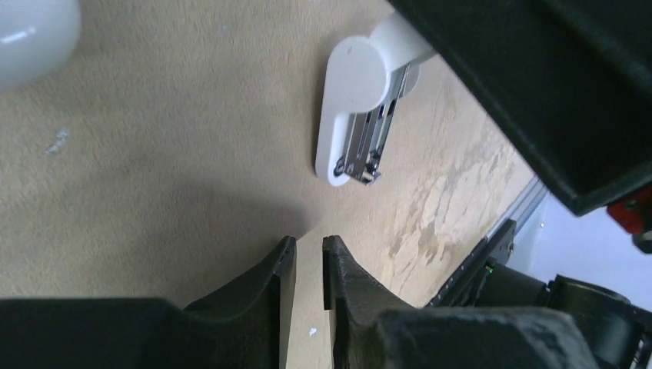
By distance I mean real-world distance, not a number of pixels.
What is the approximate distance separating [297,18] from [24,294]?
0.119m

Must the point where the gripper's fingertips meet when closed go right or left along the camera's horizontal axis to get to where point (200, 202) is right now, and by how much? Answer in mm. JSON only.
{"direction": "left", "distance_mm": 38}

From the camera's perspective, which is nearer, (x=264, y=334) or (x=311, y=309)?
(x=264, y=334)

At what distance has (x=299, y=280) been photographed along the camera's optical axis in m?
0.166

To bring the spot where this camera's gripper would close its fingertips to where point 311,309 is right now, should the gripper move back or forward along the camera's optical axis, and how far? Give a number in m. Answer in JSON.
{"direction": "forward", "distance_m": 0.033}

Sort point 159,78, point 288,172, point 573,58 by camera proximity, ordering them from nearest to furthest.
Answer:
point 573,58 → point 159,78 → point 288,172

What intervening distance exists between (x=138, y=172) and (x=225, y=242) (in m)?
0.043

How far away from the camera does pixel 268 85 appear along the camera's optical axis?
0.121 meters

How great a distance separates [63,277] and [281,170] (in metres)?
0.078

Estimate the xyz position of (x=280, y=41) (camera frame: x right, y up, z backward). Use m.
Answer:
(-0.018, 0.053, -0.119)

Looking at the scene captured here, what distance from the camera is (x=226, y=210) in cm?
12.4

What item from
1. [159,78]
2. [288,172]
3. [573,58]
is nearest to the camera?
[573,58]

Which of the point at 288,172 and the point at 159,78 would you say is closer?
the point at 159,78

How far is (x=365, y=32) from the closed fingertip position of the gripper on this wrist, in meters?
0.098

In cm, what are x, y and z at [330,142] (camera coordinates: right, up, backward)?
(0.0, 1.8, -13.4)

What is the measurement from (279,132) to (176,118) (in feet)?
0.132

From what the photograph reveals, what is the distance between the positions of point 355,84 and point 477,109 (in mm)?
184

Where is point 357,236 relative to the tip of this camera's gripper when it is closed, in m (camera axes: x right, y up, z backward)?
(0.023, -0.003, -0.044)

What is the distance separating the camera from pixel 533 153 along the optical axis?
2.91 inches

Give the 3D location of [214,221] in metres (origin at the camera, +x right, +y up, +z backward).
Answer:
(-0.043, -0.012, -0.122)

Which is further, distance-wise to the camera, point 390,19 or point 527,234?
point 527,234

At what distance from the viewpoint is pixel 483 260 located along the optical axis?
1.202 feet

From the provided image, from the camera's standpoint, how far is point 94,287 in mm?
98

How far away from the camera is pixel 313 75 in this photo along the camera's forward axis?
0.442 ft

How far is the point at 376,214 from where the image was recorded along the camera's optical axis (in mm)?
201

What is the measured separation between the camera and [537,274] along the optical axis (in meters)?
0.641

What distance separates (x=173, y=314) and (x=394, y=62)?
100mm
